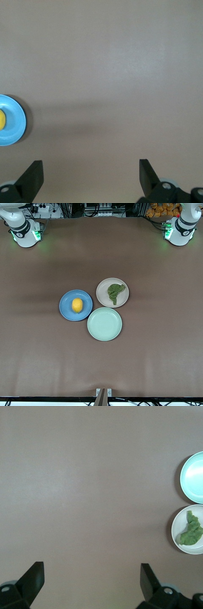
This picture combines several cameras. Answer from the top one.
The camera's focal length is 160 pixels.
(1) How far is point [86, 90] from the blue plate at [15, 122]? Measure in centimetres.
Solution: Roughly 30 centimetres.
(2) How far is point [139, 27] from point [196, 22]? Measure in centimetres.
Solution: Roughly 19 centimetres.
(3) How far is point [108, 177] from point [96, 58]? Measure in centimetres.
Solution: Roughly 46 centimetres.
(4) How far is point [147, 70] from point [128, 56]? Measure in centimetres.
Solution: Roughly 8 centimetres.
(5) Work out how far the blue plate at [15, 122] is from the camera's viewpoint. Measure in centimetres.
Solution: Roughly 63 centimetres from the viewpoint.
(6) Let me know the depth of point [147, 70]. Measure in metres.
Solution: About 0.59 metres.
